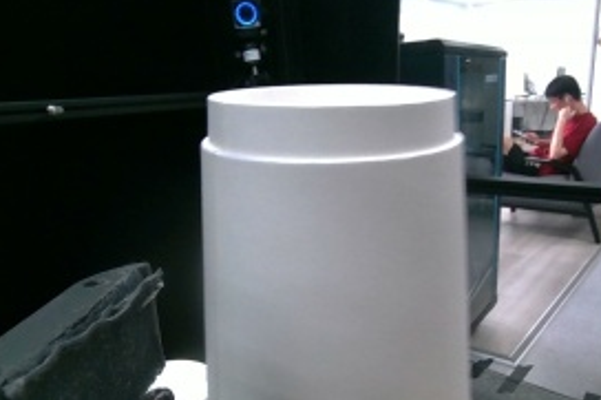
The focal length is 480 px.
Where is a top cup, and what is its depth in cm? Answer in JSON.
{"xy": [334, 308], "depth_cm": 10.5}
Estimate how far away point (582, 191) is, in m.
1.03
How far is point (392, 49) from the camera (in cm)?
126.3
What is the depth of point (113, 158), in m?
1.03
